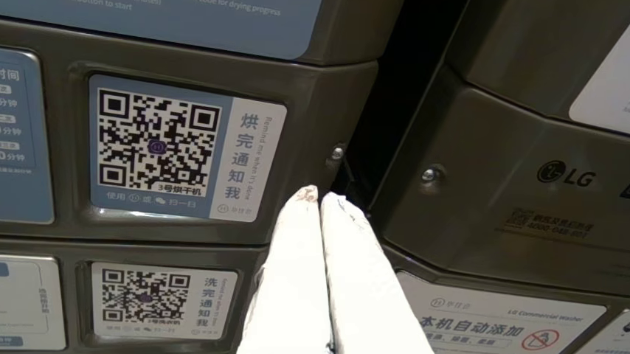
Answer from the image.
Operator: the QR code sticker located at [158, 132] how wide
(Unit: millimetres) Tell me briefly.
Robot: Something like 61 millimeters.
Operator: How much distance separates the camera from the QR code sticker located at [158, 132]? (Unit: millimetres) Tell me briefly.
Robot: 257 millimeters.
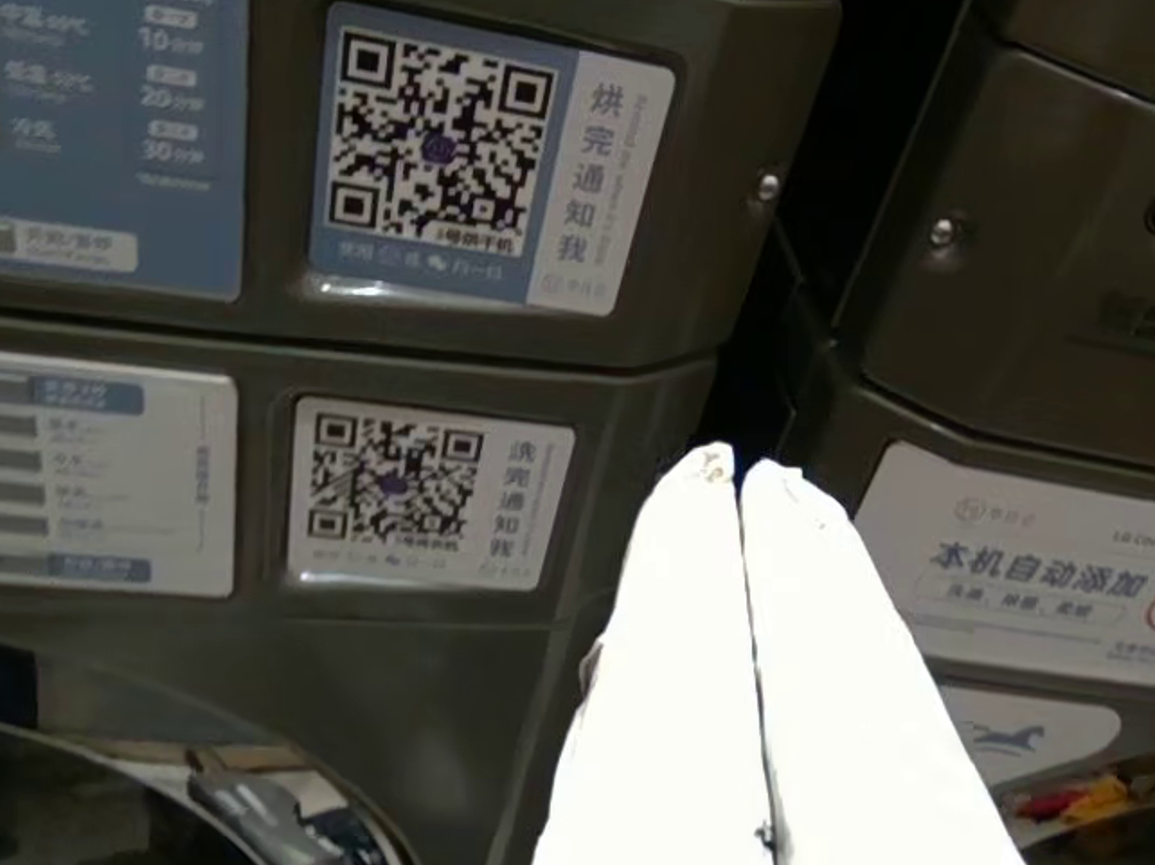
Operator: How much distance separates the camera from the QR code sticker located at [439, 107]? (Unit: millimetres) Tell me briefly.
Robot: 344 millimeters.
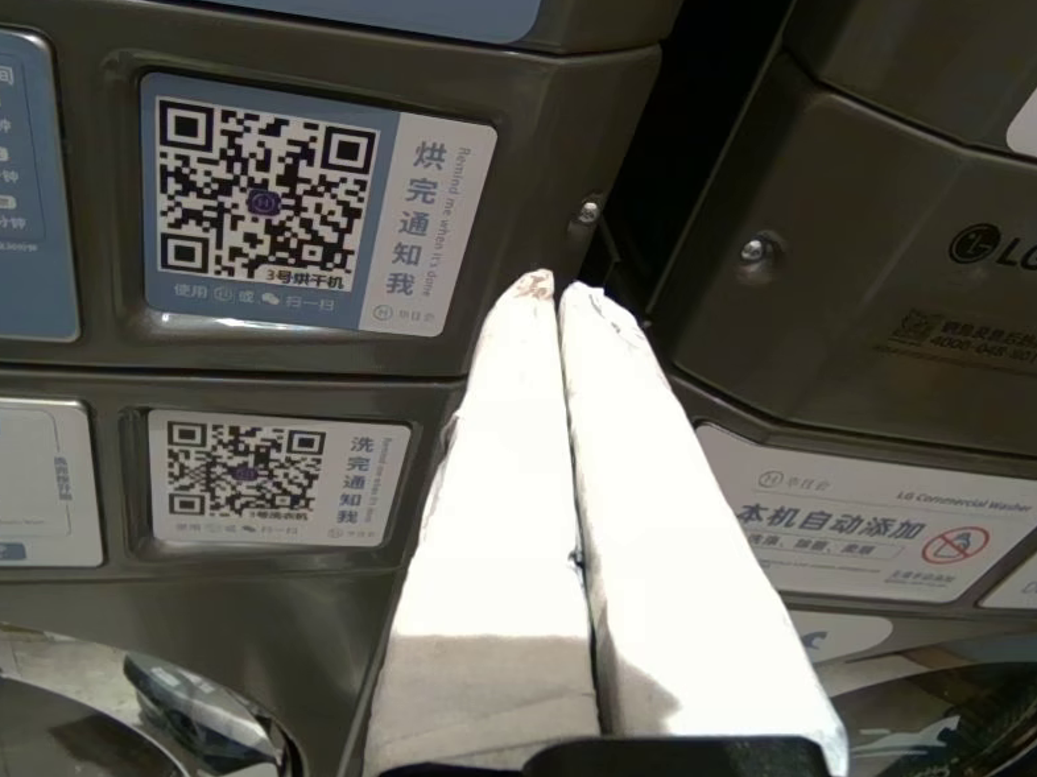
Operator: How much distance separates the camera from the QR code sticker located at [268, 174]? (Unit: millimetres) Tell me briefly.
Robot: 254 millimeters.
